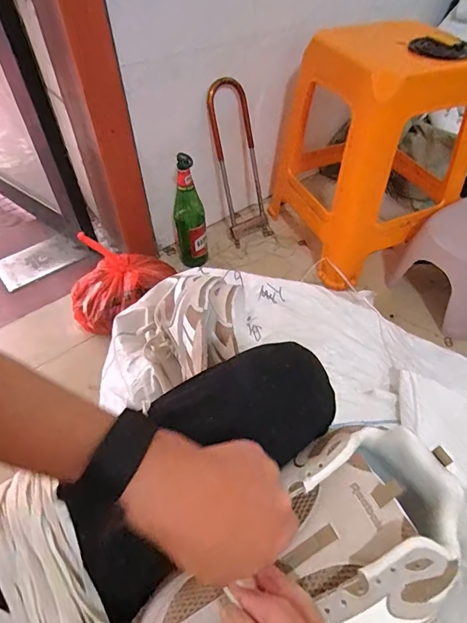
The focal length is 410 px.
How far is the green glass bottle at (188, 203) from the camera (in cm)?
92.4
